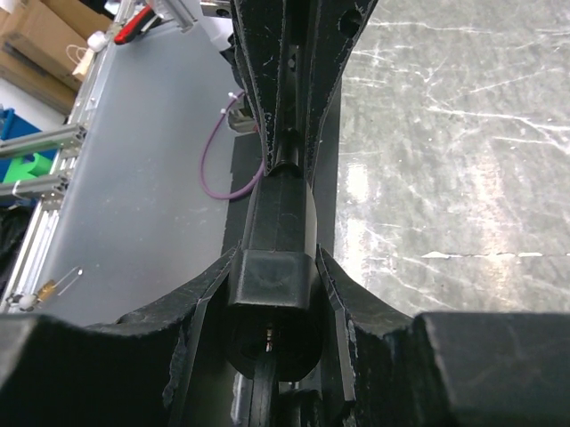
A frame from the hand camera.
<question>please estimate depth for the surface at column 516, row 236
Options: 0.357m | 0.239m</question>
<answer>0.357m</answer>
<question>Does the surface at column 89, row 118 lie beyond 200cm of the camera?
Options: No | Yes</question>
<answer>No</answer>
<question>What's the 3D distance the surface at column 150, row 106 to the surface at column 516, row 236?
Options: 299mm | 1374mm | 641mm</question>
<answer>641mm</answer>
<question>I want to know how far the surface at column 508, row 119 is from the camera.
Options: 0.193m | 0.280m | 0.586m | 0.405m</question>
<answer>0.405m</answer>
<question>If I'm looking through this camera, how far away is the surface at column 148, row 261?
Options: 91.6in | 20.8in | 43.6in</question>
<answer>20.8in</answer>
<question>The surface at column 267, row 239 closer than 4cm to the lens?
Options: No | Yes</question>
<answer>No</answer>
